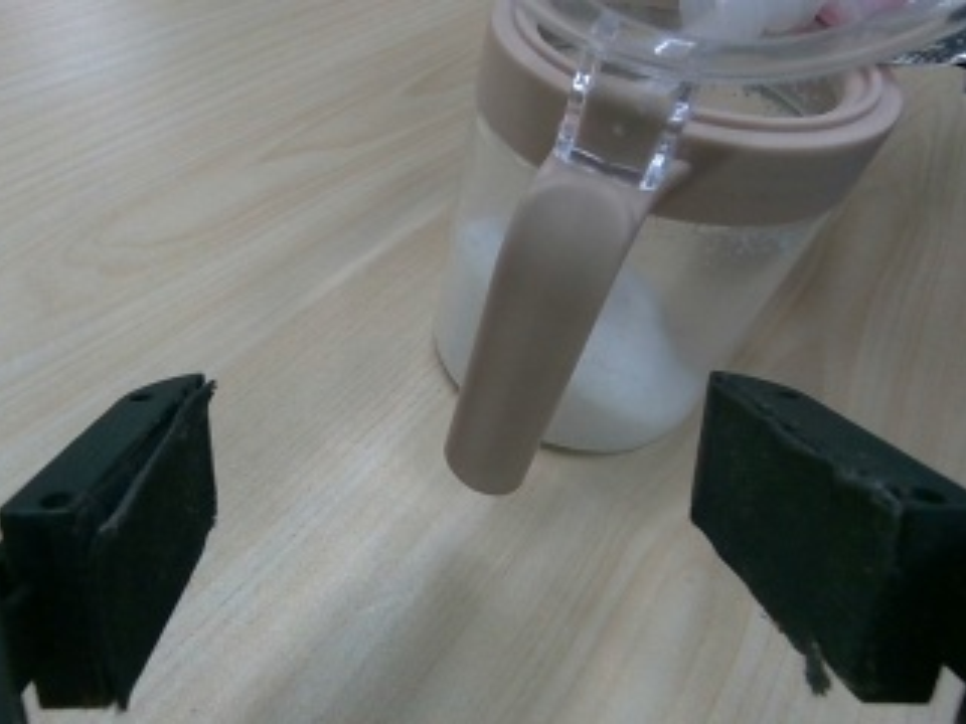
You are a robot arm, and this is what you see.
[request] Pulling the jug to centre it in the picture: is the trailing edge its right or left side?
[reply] Right.
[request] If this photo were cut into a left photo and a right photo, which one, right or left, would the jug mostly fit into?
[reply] Right.
